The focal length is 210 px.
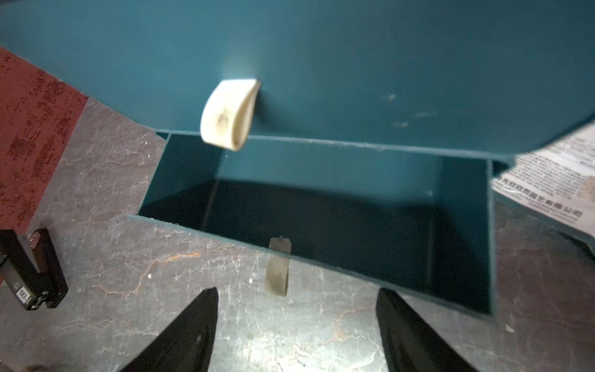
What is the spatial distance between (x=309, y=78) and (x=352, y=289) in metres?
0.20

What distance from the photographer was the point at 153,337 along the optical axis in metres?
0.26

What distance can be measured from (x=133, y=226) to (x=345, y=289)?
32.3cm

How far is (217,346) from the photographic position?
232 mm

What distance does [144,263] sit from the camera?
29.6cm

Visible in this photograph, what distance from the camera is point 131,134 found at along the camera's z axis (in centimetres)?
39.2

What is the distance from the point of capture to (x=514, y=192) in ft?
0.60

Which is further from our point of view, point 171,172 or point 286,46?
point 171,172

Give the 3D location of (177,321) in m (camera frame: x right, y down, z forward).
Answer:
(-0.042, 0.046, 0.074)

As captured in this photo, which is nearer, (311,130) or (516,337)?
(311,130)

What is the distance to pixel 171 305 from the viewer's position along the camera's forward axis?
264 mm

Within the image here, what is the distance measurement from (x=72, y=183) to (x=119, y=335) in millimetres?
301

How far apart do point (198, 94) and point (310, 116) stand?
0.04 metres

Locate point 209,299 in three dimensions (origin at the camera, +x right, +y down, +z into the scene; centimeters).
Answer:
(-3.6, 4.6, 8.9)

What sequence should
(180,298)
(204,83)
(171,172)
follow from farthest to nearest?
(180,298) > (171,172) > (204,83)

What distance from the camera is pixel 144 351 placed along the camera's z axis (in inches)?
2.45

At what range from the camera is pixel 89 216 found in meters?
0.36

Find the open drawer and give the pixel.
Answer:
(321, 165)
